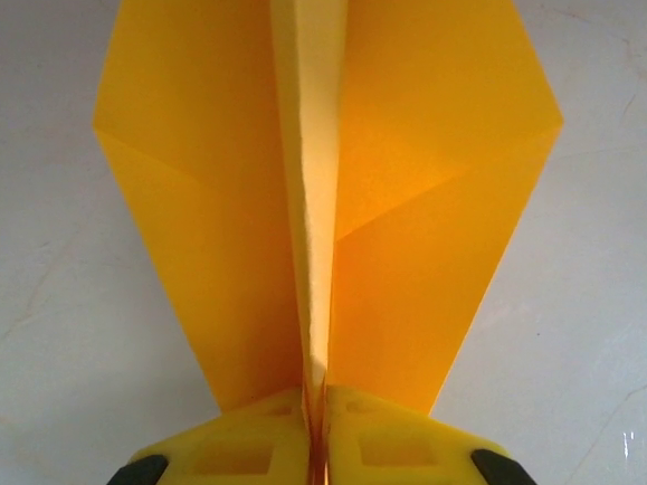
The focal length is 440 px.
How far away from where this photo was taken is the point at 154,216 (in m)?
0.089

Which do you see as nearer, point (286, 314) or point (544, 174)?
point (286, 314)

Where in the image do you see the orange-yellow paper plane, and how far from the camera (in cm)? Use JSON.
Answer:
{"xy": [424, 178], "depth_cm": 9.5}

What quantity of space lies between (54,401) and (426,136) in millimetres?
105

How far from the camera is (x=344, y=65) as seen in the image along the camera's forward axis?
87 millimetres

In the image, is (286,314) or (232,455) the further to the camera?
(286,314)

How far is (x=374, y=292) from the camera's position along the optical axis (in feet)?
0.334

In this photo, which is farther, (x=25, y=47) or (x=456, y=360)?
(x=456, y=360)

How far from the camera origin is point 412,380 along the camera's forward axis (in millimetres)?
114

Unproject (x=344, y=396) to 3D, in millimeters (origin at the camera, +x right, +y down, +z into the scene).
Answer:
(4, 29, 84)

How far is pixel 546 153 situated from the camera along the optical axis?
0.373 ft

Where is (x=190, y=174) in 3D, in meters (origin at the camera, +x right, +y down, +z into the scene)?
(-0.026, -0.013, 0.085)

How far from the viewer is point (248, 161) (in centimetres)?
8.5

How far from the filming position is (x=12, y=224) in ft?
0.310

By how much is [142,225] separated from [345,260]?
44 millimetres

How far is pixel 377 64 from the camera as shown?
88 millimetres

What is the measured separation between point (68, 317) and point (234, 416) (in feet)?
0.168

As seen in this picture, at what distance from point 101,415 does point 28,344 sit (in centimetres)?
2.4
